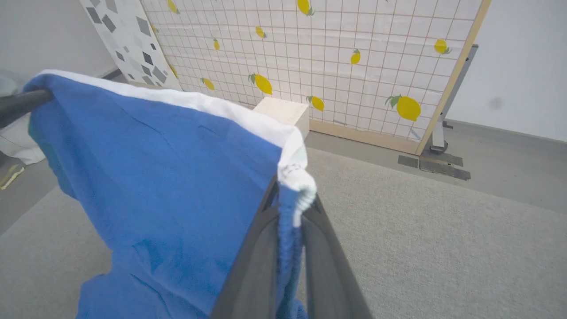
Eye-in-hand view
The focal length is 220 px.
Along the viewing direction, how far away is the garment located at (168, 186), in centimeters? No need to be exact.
18 cm
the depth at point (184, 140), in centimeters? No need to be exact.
16 cm
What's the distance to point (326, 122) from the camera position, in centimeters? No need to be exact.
95 cm
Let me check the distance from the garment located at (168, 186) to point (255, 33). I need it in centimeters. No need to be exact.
81 cm
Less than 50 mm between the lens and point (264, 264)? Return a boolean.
false
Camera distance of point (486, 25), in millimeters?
635 mm
